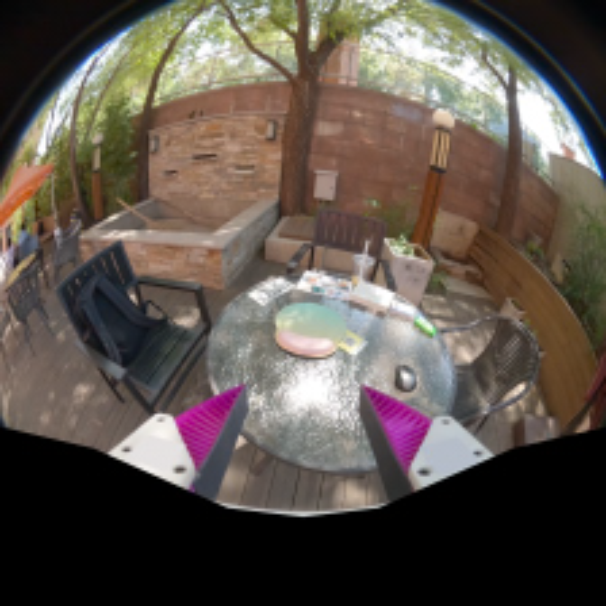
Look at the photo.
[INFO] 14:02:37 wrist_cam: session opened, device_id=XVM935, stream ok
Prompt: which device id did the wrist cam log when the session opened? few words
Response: Device id XVM935

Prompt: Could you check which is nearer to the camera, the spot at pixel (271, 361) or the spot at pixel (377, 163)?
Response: spot at pixel (271, 361)

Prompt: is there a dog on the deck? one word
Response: No

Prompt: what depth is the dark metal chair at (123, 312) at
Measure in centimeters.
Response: 86

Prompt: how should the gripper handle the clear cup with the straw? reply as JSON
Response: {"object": "clear cup with straw", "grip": "light squeeze around the sides", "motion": "lift slowly and keep upright", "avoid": "crushing the cup or bumping the straw"}

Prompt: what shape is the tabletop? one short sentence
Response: The tabletop is round.

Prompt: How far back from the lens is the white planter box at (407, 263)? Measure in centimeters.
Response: 193

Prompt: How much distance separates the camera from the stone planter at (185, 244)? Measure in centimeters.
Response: 187

